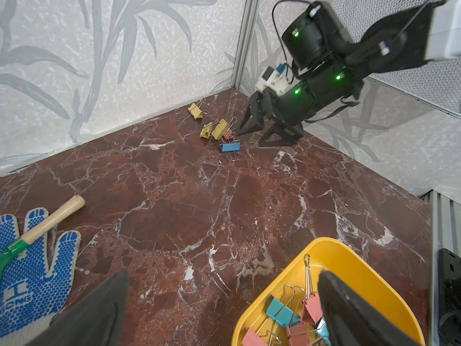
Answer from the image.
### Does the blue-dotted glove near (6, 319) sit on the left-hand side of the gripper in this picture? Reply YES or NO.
YES.

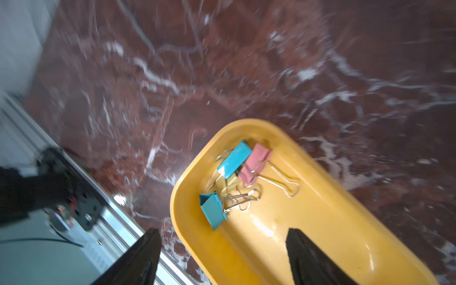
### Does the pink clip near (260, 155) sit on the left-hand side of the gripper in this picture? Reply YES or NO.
NO.

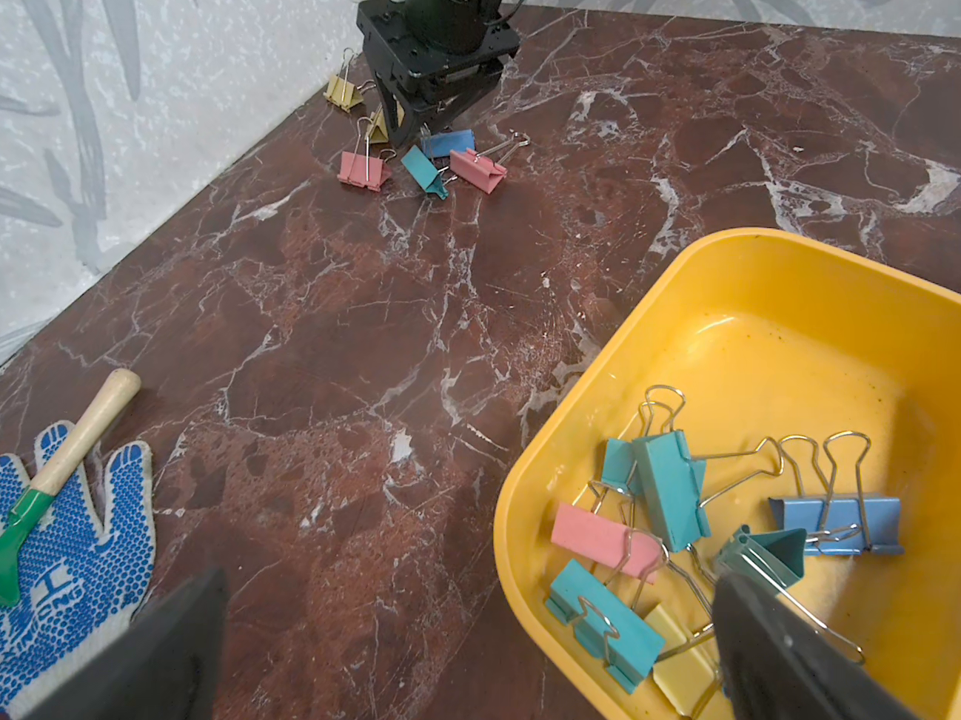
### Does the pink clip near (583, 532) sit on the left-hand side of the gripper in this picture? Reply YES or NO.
NO.

